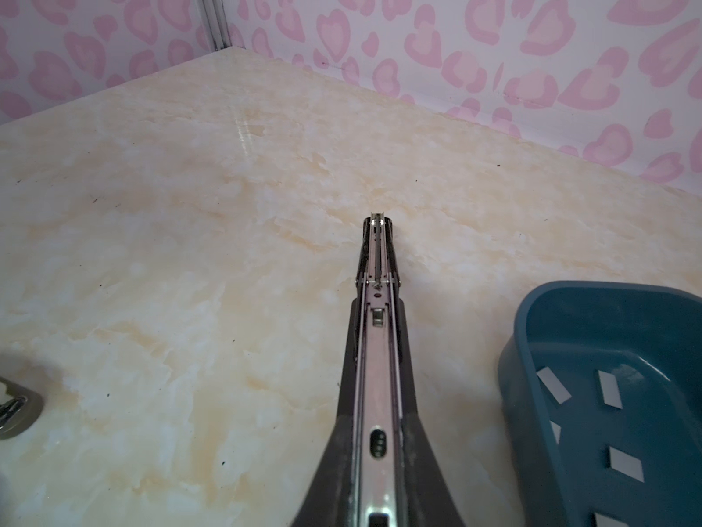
quick q: the tray located at x=685, y=365 under 410 mm from the cam?
1. No
2. Yes
=> 2
quick q: the staples located at x=610, y=388 under 300 mm from the cam?
1. Yes
2. No
=> 1
quick q: the point at x=271, y=158 under 800 mm from the cam?
1. Yes
2. No
=> 1
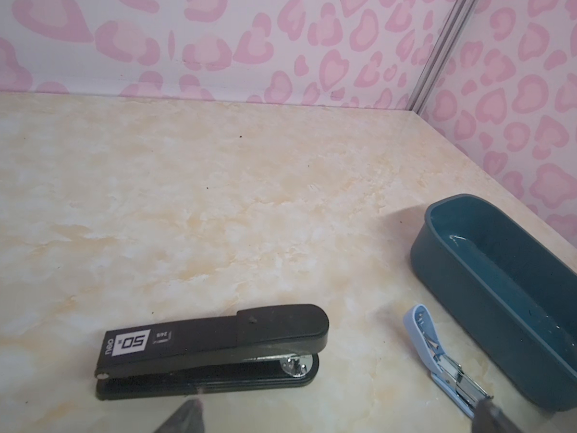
quick q: the point at x=330, y=38 under 400 mm from the cam?
1. No
2. Yes
=> 1
quick q: the point at x=144, y=110 under 200 mm from the cam?
1. Yes
2. No
=> 2
quick q: the point at x=231, y=273 under 600 mm from the cam?
1. Yes
2. No
=> 1
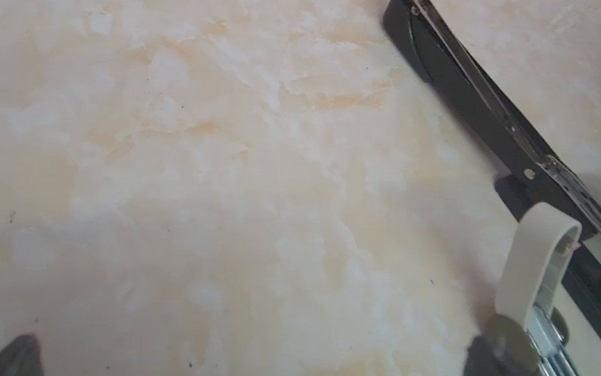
quick q: the beige stapler located at x=532, y=262 under 110 mm from the cam?
1. Yes
2. No
=> 2
quick q: the point at x=382, y=80 under 100 mm from the cam?
1. No
2. Yes
=> 1
quick q: the point at x=168, y=331 under 270 mm from the cam?
1. Yes
2. No
=> 1
